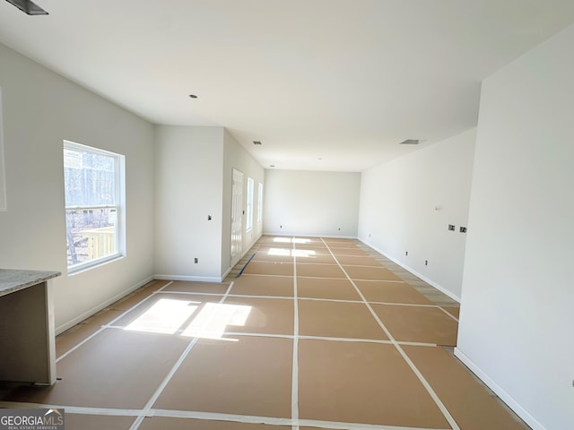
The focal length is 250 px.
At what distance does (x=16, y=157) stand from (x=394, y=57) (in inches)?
132

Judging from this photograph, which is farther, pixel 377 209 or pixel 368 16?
pixel 377 209

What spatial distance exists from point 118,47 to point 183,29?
679 mm

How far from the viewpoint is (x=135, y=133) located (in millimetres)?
3857

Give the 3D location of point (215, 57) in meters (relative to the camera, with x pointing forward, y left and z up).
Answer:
(2.12, 0.61, 1.35)

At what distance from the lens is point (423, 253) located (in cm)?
517

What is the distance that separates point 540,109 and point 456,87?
891 mm

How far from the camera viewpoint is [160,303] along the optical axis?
11.7ft

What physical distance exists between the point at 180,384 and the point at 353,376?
1.49 m

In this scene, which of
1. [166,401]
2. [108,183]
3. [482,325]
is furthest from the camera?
[108,183]

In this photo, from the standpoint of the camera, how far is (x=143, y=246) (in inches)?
165

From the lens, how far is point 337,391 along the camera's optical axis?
2051mm

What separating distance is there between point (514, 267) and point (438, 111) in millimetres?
2141

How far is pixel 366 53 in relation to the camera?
1975mm

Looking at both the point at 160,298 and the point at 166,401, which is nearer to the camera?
the point at 166,401

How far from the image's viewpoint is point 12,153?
2.14 meters

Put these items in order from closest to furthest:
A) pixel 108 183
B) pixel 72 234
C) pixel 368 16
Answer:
pixel 368 16 → pixel 72 234 → pixel 108 183

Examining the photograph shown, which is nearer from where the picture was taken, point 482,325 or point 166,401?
point 166,401

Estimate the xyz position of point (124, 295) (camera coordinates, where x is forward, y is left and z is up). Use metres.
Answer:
(3.74, 2.45, -1.21)

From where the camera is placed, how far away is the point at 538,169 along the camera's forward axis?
180 centimetres

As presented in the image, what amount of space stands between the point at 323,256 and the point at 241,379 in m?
5.02

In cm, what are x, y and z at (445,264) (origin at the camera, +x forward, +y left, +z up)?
(441, -281, -88)

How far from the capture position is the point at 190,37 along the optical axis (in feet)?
6.09
